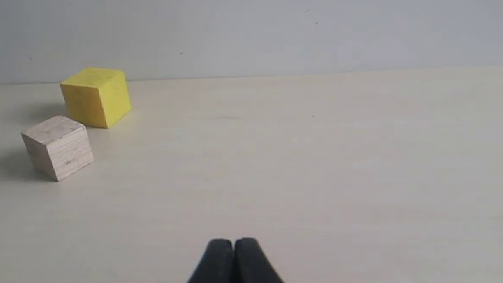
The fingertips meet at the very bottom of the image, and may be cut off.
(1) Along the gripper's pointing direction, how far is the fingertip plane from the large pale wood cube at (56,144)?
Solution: 332 millimeters
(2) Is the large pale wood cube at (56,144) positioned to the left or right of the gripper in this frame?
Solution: left
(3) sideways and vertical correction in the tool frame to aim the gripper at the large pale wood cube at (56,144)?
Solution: left by 181 millimeters / down by 77 millimeters
